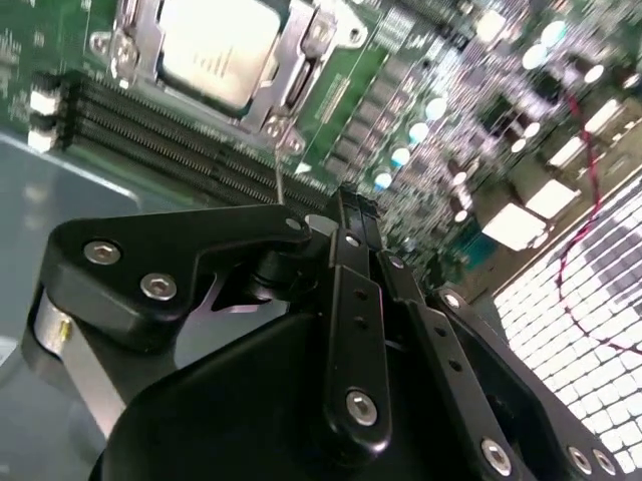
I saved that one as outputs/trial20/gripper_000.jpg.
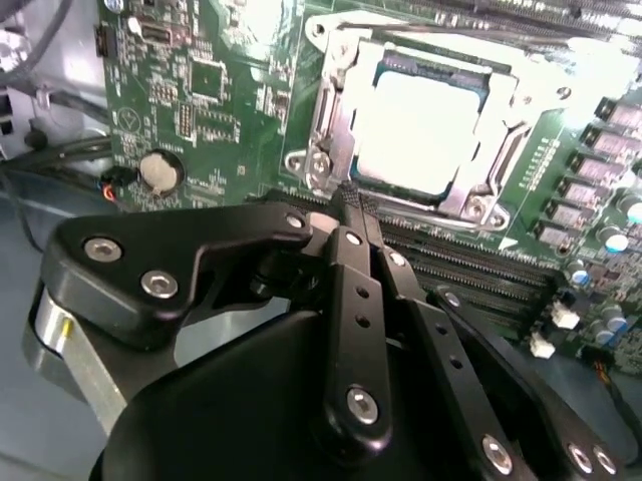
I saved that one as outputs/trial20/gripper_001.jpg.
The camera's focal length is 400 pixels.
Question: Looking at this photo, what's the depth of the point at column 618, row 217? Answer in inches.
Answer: 6.4

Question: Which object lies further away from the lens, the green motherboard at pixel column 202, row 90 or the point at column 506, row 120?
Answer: green motherboard at pixel column 202, row 90

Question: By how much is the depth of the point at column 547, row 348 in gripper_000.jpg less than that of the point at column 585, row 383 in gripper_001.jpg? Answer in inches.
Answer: 1.4

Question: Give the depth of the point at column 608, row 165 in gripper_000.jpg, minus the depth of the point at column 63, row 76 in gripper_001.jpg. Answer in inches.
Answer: -1.6

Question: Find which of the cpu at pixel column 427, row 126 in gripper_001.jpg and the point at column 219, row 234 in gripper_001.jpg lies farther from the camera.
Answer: cpu at pixel column 427, row 126 in gripper_001.jpg

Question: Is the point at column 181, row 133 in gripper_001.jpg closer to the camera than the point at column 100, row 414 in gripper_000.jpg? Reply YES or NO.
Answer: NO.

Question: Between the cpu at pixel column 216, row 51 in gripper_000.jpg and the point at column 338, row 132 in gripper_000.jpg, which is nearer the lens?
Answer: cpu at pixel column 216, row 51 in gripper_000.jpg

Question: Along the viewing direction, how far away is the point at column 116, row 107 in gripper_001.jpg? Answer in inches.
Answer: 7.5

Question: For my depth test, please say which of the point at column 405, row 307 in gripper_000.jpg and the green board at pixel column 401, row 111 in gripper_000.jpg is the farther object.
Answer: green board at pixel column 401, row 111 in gripper_000.jpg

